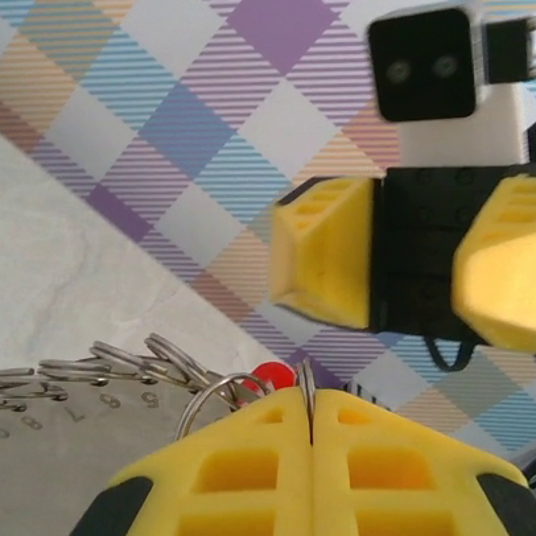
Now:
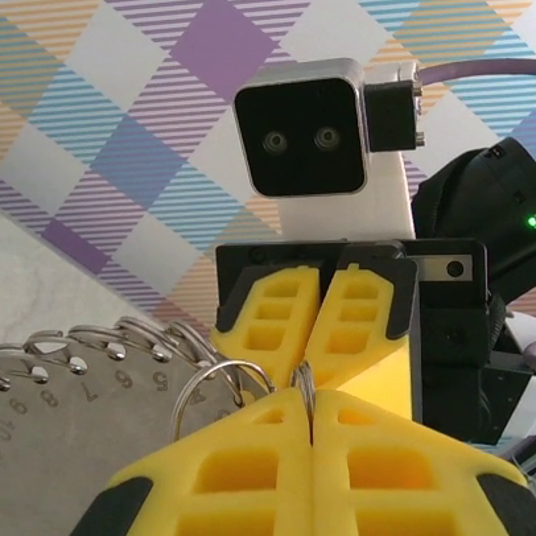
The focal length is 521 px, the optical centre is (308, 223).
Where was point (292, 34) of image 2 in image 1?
[353, 6]
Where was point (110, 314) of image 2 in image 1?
[153, 282]
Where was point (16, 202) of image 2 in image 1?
[63, 165]
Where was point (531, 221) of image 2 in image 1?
moved
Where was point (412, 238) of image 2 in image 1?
moved
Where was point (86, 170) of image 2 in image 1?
[134, 137]
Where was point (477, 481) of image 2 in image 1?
on the gripper
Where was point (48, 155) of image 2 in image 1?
[97, 119]
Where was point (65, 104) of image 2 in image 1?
[118, 69]
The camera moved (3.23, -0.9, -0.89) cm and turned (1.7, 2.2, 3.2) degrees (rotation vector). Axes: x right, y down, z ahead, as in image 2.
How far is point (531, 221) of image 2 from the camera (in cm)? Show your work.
In image 1: it moved, so can't triangulate
Estimated depth ~ 23.8 cm
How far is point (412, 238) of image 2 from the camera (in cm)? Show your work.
In image 1: it moved, so can't triangulate
Estimated depth ~ 19.5 cm
